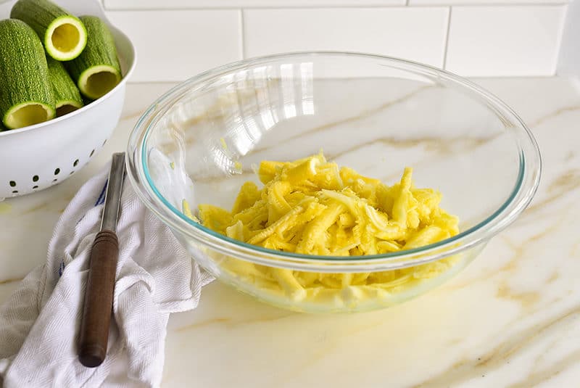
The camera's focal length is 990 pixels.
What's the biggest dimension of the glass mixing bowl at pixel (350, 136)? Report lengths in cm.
About 29.2 cm.

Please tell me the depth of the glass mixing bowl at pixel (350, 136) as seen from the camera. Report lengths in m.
Looks like 0.744 m.

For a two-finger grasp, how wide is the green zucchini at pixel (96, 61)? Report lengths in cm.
Roughly 3.9 cm.

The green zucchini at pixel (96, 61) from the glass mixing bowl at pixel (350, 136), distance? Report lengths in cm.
The distance is about 19.6 cm.

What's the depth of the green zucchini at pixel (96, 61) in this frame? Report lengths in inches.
28.4 in.

